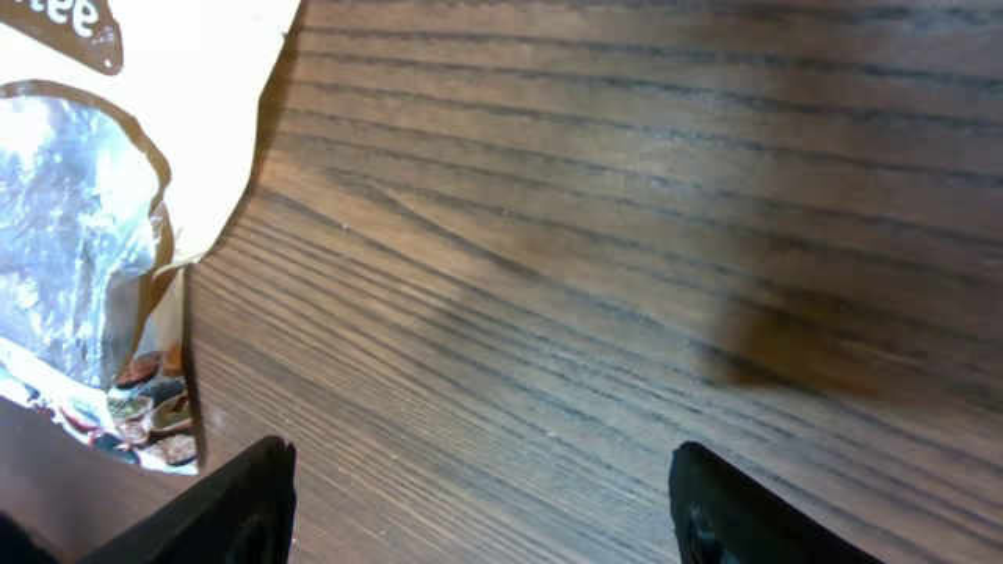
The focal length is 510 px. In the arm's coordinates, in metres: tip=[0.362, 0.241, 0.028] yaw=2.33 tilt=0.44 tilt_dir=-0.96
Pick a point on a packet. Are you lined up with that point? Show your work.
Packet: at (133, 75)
Spot straight below the gripper: (556, 376)
Offset right in the image ≈ -0.117 m
Offset up in the image ≈ 0.070 m
Image right, in the arm's axes = (cos(yaw), sin(yaw)) = (cos(2.33), sin(2.33)) = (-0.688, 0.725)
Image up, in the arm's axes = (-sin(yaw), cos(yaw)) = (-0.725, -0.688)
Move = offset right * image right + offset up * image up = -0.117 * (-0.688, 0.725) + 0.070 * (-0.725, -0.688) = (0.030, -0.133) m
New position = tip + move = (0.362, 0.241) + (0.030, -0.133) = (0.392, 0.108) m
Length of the move = sqrt(0.030^2 + (-0.133)^2) = 0.136 m
Lined up (within 0.02 m)? 0.136 >= 0.02, so no
